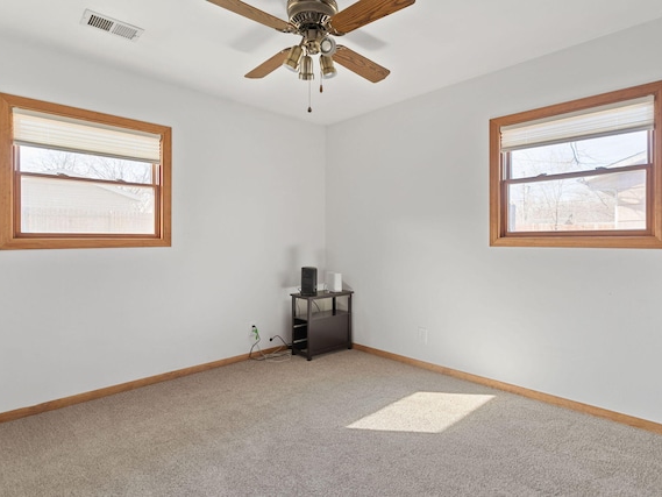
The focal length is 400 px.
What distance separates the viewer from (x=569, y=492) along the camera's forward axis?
1.90m

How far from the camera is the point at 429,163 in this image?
374 cm

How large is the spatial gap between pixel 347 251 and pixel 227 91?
208 centimetres

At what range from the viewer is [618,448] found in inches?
90.0

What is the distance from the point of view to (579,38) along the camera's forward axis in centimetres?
272

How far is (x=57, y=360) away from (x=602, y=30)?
14.6 feet

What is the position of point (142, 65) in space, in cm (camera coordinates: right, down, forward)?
(-148, -144, 315)

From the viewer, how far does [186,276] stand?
3650mm

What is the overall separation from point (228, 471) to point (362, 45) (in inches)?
111

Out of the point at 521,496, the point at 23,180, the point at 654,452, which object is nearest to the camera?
the point at 521,496

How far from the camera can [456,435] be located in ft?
8.09

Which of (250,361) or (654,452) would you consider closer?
(654,452)

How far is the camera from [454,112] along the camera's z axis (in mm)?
3543

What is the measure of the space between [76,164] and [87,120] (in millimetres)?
350

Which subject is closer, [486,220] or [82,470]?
[82,470]

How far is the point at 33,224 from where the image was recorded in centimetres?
291

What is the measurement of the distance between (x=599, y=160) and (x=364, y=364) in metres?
2.62

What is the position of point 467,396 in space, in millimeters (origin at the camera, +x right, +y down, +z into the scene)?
(1069, 1158, 3087)

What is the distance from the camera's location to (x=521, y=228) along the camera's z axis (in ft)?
10.6

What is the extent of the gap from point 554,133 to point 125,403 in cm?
379

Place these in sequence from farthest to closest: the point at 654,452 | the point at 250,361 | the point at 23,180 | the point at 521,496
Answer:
1. the point at 250,361
2. the point at 23,180
3. the point at 654,452
4. the point at 521,496

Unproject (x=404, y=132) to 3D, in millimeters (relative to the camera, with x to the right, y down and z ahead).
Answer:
(736, -1165, 3955)

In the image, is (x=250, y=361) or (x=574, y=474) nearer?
(x=574, y=474)
